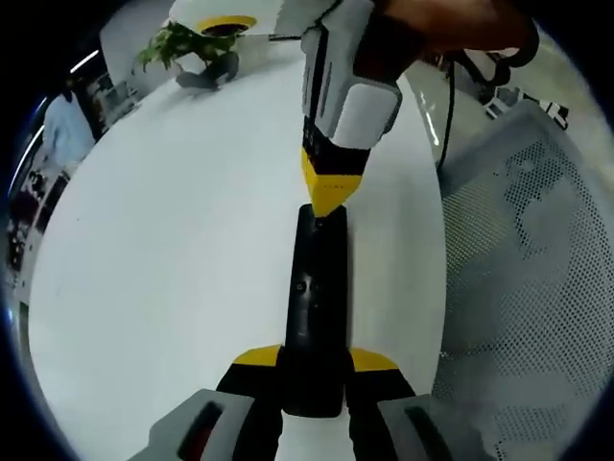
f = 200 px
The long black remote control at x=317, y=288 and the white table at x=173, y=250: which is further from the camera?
white table
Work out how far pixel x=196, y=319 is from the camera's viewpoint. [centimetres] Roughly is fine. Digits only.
13
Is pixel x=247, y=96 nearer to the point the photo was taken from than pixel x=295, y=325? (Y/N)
N
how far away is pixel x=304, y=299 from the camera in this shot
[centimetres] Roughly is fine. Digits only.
12
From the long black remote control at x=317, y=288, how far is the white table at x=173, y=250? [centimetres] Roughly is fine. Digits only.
14
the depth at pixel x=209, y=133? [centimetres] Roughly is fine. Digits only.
23
